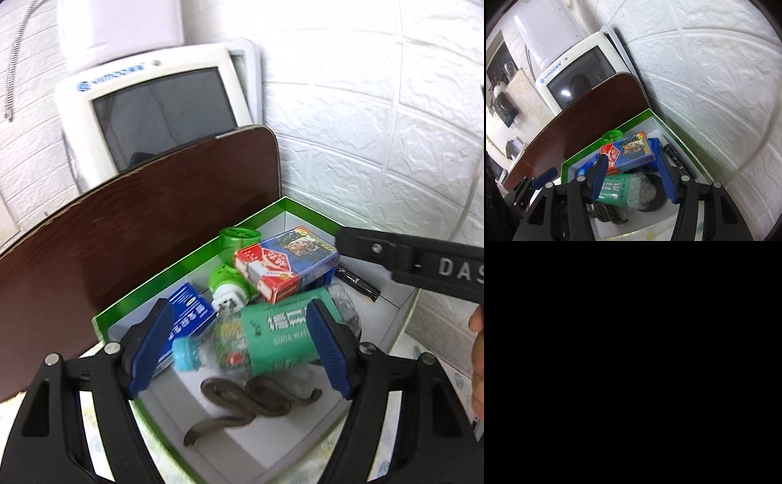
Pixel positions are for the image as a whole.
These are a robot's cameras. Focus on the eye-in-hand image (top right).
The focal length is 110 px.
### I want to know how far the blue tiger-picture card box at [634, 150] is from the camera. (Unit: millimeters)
183 millimeters

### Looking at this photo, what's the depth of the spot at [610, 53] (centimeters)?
23 centimeters

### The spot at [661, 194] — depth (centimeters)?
17 centimeters

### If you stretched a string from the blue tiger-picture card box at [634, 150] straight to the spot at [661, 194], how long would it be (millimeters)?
92 millimeters

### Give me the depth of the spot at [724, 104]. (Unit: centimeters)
9 centimeters

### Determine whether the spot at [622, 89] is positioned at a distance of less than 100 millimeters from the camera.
no

